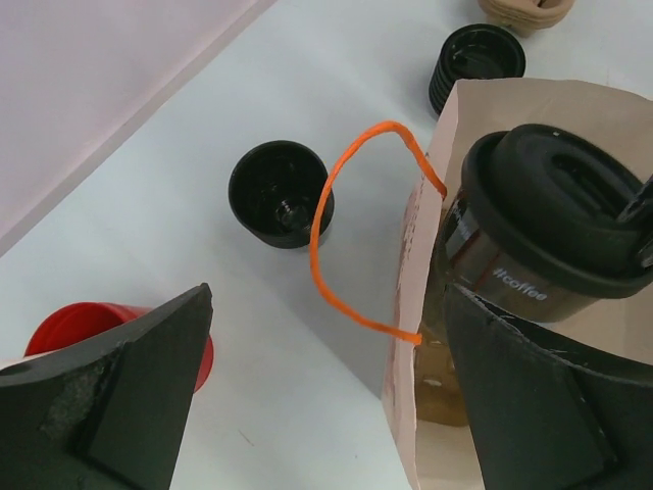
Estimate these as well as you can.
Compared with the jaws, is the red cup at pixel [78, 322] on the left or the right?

Left, as far as I can tell.

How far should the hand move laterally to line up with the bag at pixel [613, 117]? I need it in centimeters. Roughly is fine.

About 16cm to the right.

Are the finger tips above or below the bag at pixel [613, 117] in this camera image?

The finger tips appear below the bag at pixel [613, 117] in the camera image.

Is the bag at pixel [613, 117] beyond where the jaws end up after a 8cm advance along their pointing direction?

Yes.

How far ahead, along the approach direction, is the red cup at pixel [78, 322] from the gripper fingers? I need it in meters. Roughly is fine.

It's 0.10m.

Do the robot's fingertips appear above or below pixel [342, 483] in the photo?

In the photo, the robot's fingertips are above pixel [342, 483].

